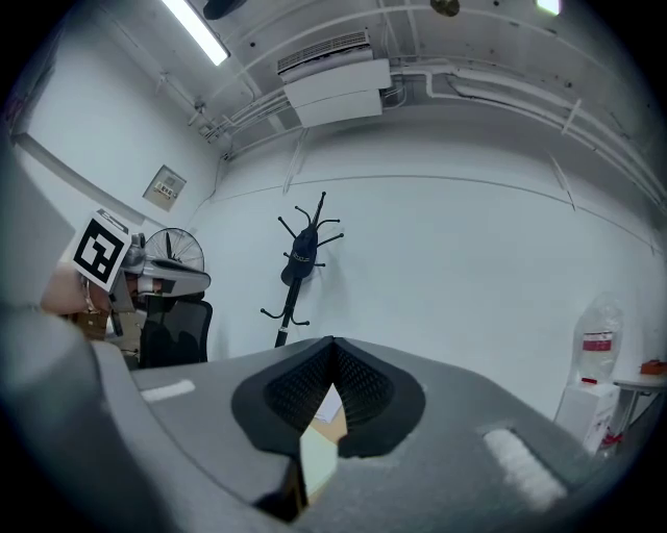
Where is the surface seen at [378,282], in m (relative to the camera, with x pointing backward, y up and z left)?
(-0.819, -0.112, -0.245)

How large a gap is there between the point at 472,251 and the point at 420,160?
781 millimetres

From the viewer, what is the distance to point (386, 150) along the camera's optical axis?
3.745ft

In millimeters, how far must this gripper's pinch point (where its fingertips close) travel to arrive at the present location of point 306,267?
666

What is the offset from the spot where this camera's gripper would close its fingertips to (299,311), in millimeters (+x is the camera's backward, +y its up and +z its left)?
(-811, -251, 195)

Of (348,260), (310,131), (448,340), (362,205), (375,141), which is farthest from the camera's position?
(310,131)

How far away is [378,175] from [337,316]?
102.4 centimetres

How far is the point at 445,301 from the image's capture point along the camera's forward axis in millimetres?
671

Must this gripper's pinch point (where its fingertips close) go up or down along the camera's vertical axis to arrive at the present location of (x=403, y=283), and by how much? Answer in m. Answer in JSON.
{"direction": "down", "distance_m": 0.062}

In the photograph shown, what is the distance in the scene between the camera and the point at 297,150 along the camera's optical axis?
1.44 meters

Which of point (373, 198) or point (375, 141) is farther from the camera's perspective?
point (375, 141)

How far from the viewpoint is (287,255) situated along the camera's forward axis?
867 millimetres

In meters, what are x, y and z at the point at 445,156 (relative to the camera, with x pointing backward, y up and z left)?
(-0.930, 0.812, -0.868)

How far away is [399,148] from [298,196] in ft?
3.14

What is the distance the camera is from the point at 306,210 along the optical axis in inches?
46.21

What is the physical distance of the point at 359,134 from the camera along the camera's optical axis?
135.2 cm

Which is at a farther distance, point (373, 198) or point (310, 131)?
point (310, 131)

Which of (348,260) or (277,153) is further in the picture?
(277,153)

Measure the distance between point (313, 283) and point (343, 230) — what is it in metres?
0.39

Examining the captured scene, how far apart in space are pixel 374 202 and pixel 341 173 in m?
0.45

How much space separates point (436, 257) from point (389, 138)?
1.19 metres

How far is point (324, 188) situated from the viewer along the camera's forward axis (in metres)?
1.20

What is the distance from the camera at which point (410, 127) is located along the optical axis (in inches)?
46.14

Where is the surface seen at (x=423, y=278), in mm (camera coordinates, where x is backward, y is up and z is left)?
(-744, -87, -466)

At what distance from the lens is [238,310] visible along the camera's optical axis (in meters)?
1.09

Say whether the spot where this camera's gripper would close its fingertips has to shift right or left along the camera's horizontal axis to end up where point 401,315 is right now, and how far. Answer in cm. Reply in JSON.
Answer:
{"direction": "right", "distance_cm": 34.8}

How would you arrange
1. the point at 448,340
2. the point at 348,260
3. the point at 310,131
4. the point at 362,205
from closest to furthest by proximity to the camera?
the point at 448,340
the point at 348,260
the point at 362,205
the point at 310,131
